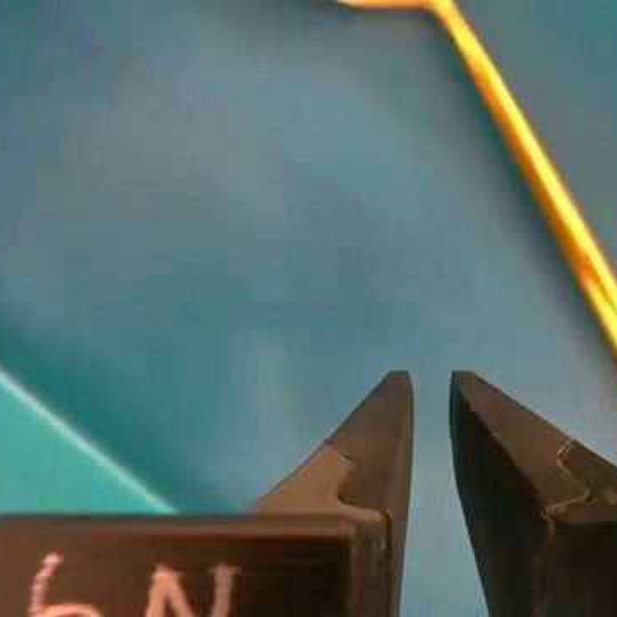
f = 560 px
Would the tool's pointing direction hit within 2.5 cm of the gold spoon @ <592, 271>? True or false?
False.
